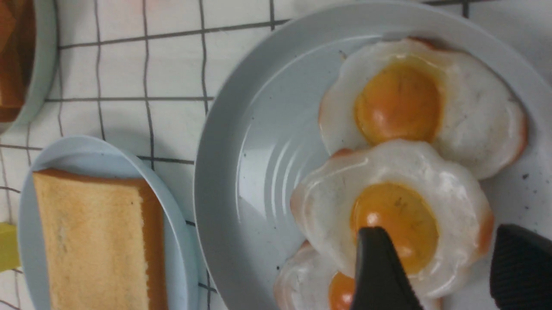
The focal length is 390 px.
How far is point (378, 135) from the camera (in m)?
0.18
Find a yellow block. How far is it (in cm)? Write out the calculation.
Position in the image: (10, 263)
Opposite edges: (10, 224), (10, 269)
Apparent size = 269 − 224 = 45 px
Physical size ≈ 4.0 cm
Depth = focal length × physical size ÷ apparent size = 390 × 4.0 ÷ 45 = 34.7 cm
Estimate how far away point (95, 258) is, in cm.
27.9
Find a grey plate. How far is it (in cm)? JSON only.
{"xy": [261, 147], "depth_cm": 22.0}
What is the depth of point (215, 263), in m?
0.22
